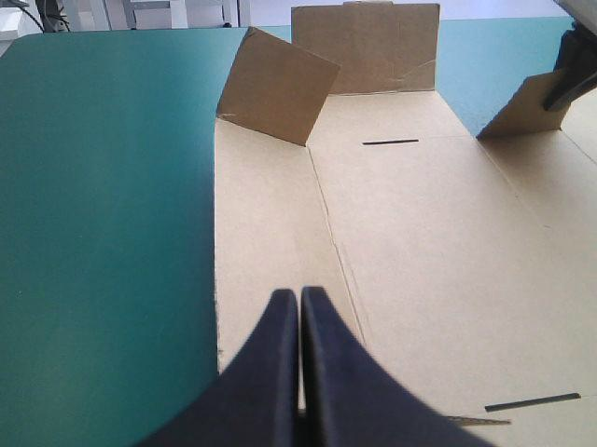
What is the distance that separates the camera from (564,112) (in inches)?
19.59

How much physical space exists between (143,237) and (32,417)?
0.489 ft

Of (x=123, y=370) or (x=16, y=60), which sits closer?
(x=123, y=370)

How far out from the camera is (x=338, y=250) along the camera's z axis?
37.0 cm

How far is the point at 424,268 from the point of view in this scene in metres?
0.356

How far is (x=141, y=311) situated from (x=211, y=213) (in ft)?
0.351

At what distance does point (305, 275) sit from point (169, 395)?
12.5cm

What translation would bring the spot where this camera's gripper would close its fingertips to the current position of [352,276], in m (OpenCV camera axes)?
(0.042, 0.026, 0.229)

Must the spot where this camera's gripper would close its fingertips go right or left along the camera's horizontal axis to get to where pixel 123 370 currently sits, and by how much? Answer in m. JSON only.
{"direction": "left", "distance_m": 0.109}

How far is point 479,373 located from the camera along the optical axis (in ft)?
0.953

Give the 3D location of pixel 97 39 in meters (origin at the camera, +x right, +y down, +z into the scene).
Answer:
(-0.292, -0.239, 0.690)

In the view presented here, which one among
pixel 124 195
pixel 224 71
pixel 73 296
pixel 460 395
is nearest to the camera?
pixel 460 395

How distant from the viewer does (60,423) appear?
26.6 centimetres

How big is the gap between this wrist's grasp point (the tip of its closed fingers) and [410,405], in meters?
0.055

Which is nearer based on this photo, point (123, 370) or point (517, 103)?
point (123, 370)

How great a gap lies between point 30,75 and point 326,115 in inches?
15.20

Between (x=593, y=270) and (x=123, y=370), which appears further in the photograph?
(x=593, y=270)

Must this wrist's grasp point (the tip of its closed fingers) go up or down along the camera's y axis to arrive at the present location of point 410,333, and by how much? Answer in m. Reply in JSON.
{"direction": "down", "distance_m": 0.058}

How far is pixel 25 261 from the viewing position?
14.14 inches

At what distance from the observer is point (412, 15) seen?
1.732 ft

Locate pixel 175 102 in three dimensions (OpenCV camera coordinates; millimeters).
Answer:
(-141, -116, 549)

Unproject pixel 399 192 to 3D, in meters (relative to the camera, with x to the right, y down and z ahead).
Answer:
(0.097, -0.008, 0.425)

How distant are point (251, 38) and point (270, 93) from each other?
5.4cm

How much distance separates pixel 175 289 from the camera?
33.9 cm

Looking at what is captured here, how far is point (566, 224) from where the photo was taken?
39.5 cm

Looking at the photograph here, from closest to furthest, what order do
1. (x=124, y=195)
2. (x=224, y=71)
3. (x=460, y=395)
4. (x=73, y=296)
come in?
(x=460, y=395)
(x=73, y=296)
(x=124, y=195)
(x=224, y=71)

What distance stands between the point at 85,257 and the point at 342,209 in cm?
21.3
